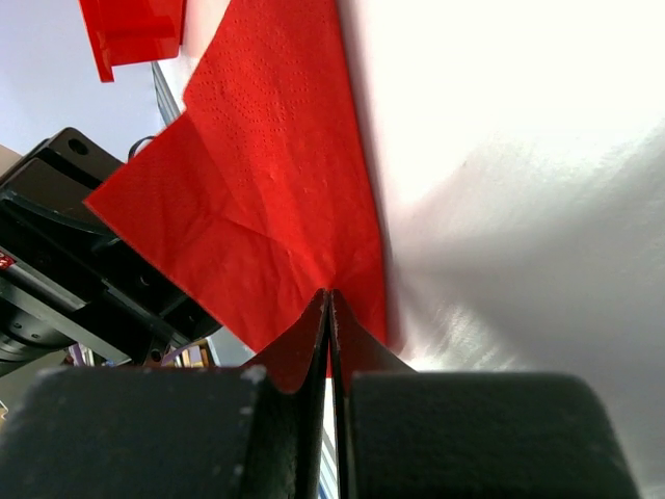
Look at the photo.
Prompt: depth from camera for pixel column 580, row 310
Tell me briefly.
Response: The estimated depth of pixel column 580, row 310 from the camera is 8.9 centimetres.

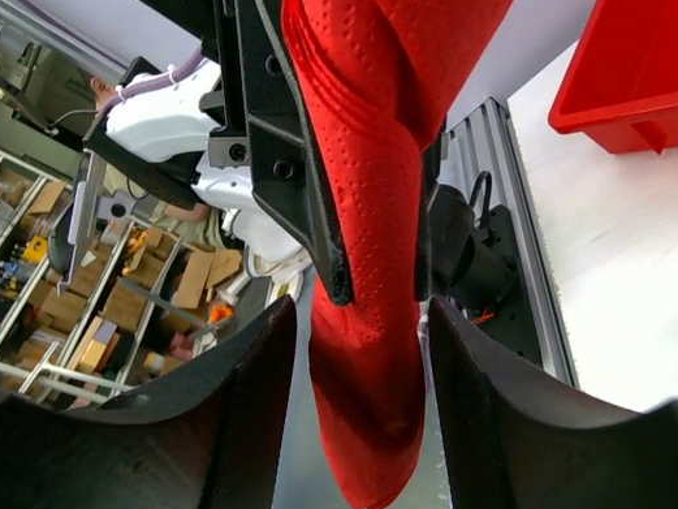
Prompt: depth from camera for pixel column 415, row 78
Tell me briefly.
Response: The estimated depth of pixel column 415, row 78 from the camera is 7.8 centimetres.

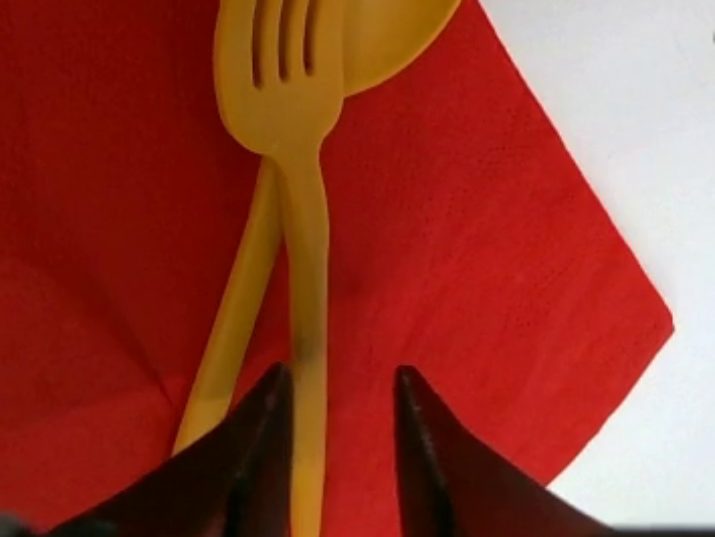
Prompt: depth from camera for pixel column 287, row 424
Tell me briefly.
Response: The estimated depth of pixel column 287, row 424 from the camera is 12.8 centimetres.

